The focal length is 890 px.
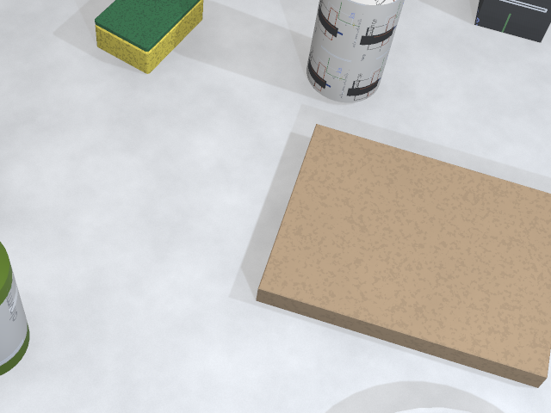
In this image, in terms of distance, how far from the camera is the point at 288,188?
0.766 meters

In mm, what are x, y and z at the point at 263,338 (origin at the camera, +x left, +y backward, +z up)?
(9, -685, -102)

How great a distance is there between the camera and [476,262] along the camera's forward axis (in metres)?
0.717

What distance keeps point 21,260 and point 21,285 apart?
22mm

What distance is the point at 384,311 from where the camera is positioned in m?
0.684

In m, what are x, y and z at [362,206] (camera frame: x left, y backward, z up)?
(-0.072, -0.736, 0.000)

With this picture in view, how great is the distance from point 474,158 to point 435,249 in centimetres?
12.7

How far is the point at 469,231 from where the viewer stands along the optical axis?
733 millimetres

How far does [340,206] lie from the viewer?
28.90 inches

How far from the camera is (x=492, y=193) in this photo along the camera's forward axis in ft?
2.487

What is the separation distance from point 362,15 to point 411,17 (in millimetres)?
187

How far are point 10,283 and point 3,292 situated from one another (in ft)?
0.040

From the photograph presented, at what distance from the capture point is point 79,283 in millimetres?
695

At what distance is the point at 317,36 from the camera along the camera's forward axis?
2.565 feet

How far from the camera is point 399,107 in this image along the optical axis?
830mm

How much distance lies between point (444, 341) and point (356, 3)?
278 millimetres

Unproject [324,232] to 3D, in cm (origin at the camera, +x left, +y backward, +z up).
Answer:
(-3.9, -71.8, -2.1)
